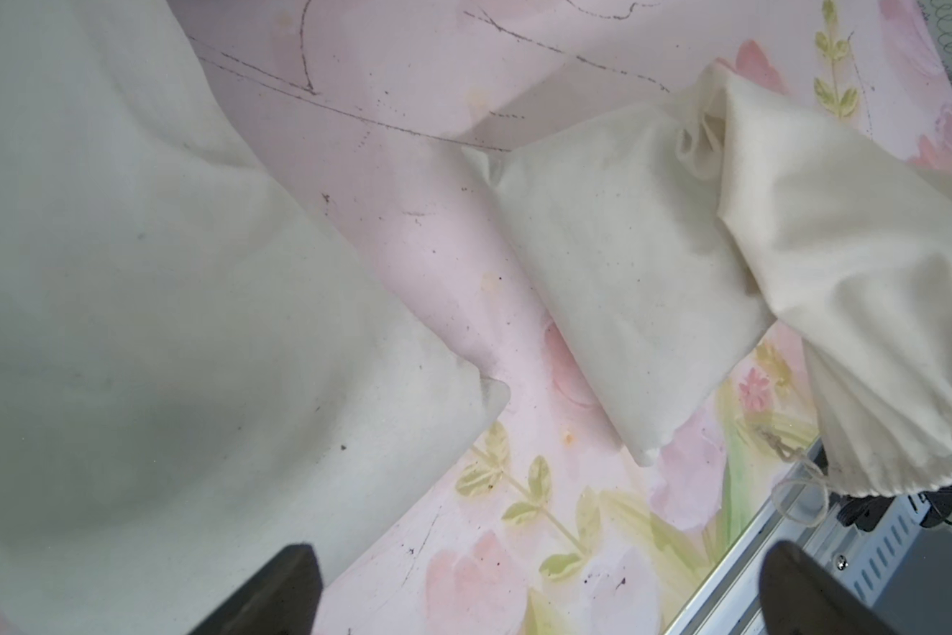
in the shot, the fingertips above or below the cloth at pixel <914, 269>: Below.
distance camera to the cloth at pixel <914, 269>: 162 mm.
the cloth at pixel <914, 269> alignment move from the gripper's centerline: Right 126 mm; up 23 mm.
